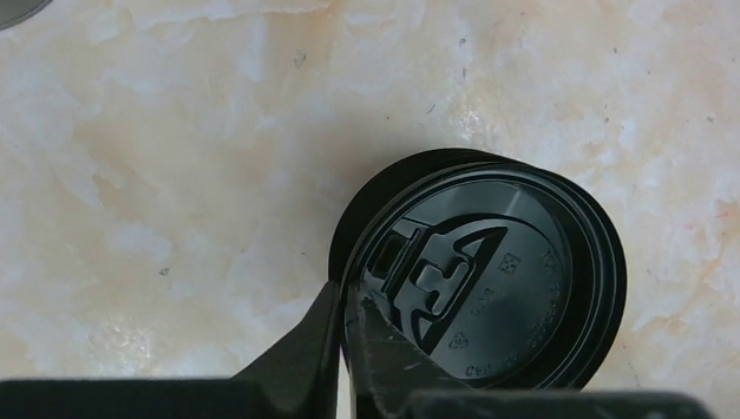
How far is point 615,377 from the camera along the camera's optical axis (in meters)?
0.238

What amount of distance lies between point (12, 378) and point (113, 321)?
0.048 m

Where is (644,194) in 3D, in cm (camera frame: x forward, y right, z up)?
(23.0, 12.1, 0.7)

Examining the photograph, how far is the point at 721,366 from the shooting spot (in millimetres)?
245

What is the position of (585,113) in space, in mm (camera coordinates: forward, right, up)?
(222, 91, 40)

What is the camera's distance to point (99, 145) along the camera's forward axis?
0.635 ft

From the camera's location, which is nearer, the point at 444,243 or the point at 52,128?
the point at 444,243

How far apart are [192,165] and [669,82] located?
204 millimetres

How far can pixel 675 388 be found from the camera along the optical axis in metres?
0.244

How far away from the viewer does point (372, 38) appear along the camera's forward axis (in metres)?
0.205

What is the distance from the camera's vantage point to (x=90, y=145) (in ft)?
0.634

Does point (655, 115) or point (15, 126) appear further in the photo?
point (655, 115)

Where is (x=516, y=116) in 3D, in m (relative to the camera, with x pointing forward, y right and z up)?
(0.217, 0.061, 0.039)

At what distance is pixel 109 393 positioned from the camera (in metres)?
0.032

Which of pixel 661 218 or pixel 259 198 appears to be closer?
pixel 259 198

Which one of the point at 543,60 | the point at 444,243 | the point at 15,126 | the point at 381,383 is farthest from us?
the point at 543,60

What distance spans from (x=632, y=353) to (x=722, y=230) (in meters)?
0.069

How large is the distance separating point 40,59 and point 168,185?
0.217 feet

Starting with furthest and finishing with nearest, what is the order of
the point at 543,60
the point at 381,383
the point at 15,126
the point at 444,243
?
the point at 543,60 > the point at 15,126 > the point at 444,243 > the point at 381,383

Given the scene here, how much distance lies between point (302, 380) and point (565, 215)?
0.120 m

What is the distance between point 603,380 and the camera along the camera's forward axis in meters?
0.237

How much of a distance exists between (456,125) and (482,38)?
36 mm

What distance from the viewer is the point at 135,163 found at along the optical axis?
0.196 m
